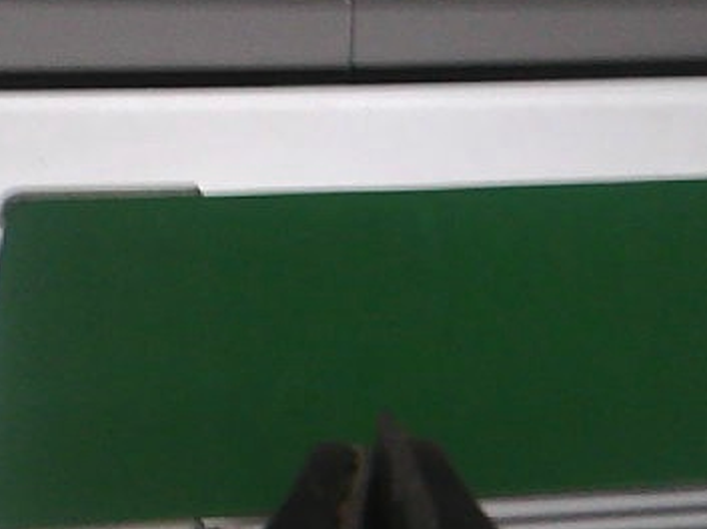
In this image, which is closer: pixel [635, 431] or pixel [303, 235]?
=> The nearer one is pixel [635, 431].
Report the depth value at pixel [397, 293]. I need it in cm.
=> Maybe 37 cm.
Which of pixel [43, 175] or pixel [319, 339] is the shorter distance from the camera?
=> Pretty sure it's pixel [319, 339].
Compare the depth of pixel [273, 489] and pixel [83, 211]; which is closer to the camera?
=> It's pixel [273, 489].
Let me check the distance from pixel [319, 339] to pixel [43, 175]. I need it in cm.
=> That's roughly 23 cm.
So how far is pixel [397, 293] from pixel [273, 489]? I need it in cm.
=> It comes to 10 cm.
dist pixel [83, 211] to pixel [303, 235]? I need it in cm.
=> It's about 9 cm.
